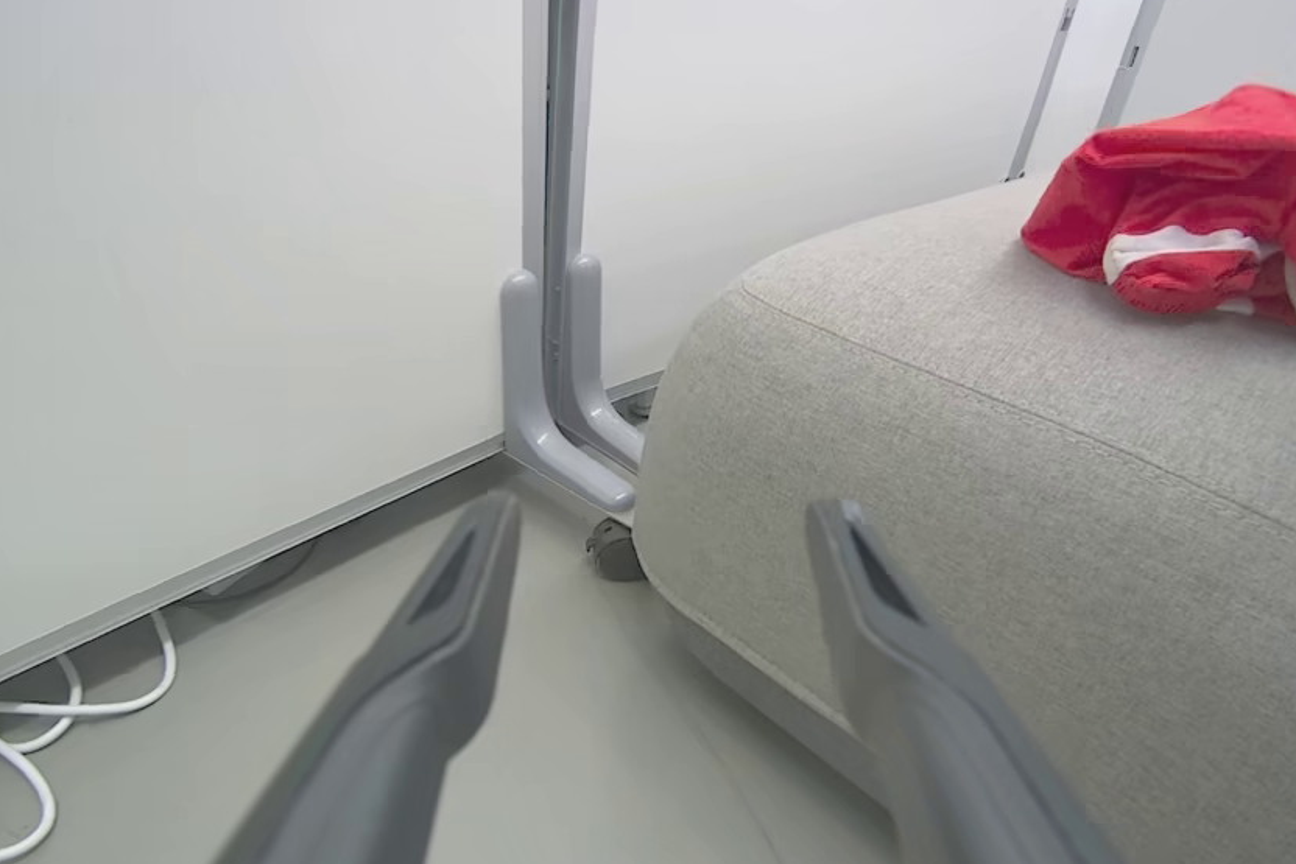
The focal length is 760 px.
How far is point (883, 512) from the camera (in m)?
0.383
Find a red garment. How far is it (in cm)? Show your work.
Pixel: (1195, 212)
Opposite edges: (1202, 310), (1252, 86)
Size in the image = √((1252 − 1202)² + (310 − 86)²) = 230 px
True size ≈ 10.9 cm
Distance from the camera = focal length × true size ÷ size in the image = 760 × 10.9 ÷ 230 = 36.0 cm
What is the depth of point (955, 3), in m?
1.004
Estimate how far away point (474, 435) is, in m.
0.717
